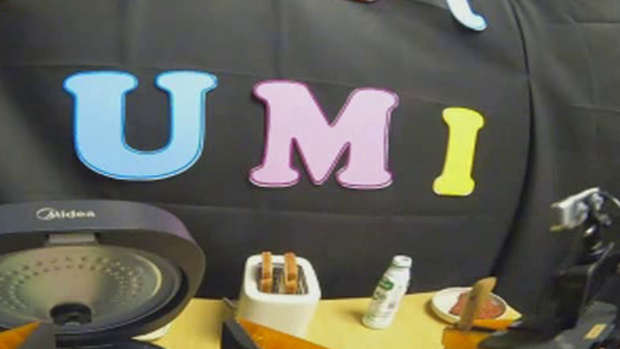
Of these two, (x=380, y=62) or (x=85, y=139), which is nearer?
(x=85, y=139)

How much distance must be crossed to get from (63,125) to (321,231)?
65.4cm

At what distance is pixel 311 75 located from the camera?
0.861 metres

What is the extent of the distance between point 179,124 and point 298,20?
40.3cm

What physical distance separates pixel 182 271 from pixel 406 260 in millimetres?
546

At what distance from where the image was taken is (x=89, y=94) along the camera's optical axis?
2.270ft

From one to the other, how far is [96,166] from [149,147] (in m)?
0.130

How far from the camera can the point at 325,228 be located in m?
0.895

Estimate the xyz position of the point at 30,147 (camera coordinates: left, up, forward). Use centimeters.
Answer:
(59.9, 7.2, 65.0)

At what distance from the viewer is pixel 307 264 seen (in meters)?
0.739

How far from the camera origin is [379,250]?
94.0cm

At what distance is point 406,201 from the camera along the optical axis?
3.138 ft

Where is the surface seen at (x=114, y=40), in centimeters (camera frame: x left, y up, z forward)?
(40.3, 34.5, 69.9)

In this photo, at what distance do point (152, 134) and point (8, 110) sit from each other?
0.343 meters

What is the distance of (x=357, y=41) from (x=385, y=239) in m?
0.543

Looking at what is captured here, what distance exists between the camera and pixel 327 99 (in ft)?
2.880

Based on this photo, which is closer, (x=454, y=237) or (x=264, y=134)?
(x=264, y=134)

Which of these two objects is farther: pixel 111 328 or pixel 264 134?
pixel 264 134

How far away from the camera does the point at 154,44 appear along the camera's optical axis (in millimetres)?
734

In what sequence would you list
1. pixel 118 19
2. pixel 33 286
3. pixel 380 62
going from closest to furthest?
pixel 33 286
pixel 118 19
pixel 380 62

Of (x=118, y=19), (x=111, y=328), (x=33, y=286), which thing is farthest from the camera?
(x=118, y=19)

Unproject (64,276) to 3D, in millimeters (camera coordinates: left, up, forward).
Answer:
(210, -108, 271)

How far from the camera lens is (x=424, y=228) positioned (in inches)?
38.42
